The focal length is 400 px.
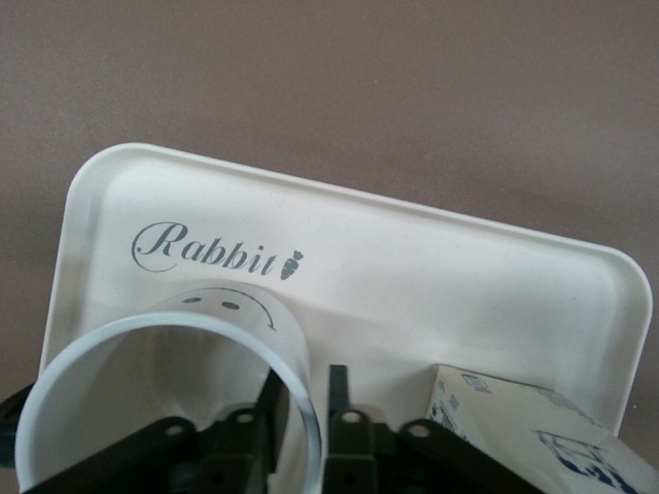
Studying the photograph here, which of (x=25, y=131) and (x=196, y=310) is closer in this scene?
(x=196, y=310)

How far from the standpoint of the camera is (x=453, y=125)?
0.685 feet

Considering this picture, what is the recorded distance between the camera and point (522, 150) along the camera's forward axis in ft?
0.695

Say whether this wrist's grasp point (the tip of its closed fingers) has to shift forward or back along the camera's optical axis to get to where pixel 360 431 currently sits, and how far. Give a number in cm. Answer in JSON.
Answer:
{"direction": "back", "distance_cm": 5.2}

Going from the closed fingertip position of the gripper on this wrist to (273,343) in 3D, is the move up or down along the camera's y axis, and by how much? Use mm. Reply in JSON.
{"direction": "up", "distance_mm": 31}

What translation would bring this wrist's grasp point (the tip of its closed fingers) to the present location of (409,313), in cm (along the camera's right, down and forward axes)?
(5.2, -2.9, 5.1)

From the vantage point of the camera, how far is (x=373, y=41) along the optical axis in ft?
0.665

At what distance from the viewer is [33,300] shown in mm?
206

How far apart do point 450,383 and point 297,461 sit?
88 mm

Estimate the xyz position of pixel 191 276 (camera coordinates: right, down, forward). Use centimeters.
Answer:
(-7.4, 1.3, 20.7)

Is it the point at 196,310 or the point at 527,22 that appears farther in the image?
the point at 527,22

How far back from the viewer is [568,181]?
21.5cm

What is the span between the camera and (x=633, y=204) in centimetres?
21.8

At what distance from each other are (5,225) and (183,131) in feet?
0.338

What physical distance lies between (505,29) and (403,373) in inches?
7.46

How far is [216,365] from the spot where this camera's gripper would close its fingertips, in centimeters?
6.7

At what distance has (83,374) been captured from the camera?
0.464ft

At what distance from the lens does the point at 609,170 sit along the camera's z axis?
21.5 centimetres

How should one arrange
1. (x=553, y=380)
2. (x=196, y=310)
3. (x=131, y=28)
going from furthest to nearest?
(x=553, y=380) > (x=131, y=28) > (x=196, y=310)

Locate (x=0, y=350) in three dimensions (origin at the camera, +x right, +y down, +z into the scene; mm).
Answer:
(-174, 52, 207)

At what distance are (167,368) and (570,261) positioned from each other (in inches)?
8.82

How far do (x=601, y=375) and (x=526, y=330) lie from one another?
51mm

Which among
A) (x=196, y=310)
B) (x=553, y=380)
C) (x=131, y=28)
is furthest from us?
(x=553, y=380)

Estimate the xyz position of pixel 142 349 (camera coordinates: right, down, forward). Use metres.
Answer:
(-0.096, 0.049, 0.199)

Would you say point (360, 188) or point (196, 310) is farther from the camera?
point (360, 188)

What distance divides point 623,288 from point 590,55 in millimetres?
127

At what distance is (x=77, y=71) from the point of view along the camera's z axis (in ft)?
0.644
